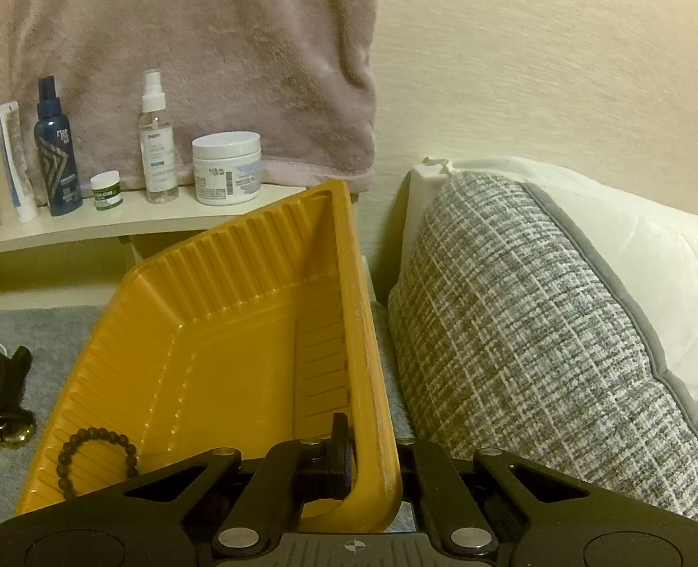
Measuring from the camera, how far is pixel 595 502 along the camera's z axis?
0.06 meters

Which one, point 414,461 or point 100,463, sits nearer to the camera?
point 414,461

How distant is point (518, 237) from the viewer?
231 mm

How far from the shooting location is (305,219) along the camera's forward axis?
0.996ft

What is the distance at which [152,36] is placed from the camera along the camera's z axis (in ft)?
0.95

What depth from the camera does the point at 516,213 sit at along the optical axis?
0.805 feet

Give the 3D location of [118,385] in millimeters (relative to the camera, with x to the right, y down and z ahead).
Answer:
(-147, 61, 215)

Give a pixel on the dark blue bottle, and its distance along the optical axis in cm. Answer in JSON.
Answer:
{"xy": [56, 158], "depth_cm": 30.5}

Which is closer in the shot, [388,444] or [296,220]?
[388,444]

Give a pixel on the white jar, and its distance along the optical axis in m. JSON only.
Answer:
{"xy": [227, 169], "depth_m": 0.318}

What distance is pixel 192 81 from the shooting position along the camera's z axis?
323 mm

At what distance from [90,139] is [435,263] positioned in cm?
36.8

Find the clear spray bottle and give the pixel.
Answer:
(158,142)

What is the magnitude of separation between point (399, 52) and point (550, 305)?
313mm

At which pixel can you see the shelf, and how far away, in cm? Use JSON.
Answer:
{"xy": [90, 224], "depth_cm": 31.2}

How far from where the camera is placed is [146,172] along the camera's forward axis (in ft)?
1.08

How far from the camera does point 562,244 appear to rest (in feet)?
0.73

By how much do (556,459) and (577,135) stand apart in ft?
1.41

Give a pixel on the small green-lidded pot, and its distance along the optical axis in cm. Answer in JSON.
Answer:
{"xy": [106, 191], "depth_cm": 33.2}

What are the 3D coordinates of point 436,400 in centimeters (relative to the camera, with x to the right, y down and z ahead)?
(5.5, 7.2, 23.6)

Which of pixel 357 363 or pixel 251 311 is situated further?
pixel 251 311

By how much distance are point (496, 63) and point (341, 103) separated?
7.57 inches
